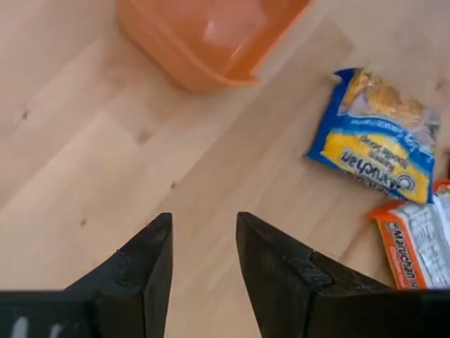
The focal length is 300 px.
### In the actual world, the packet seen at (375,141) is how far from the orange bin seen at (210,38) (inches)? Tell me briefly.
7.6 in or so.

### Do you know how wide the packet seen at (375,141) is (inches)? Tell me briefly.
Somewhere near 4.9 in.

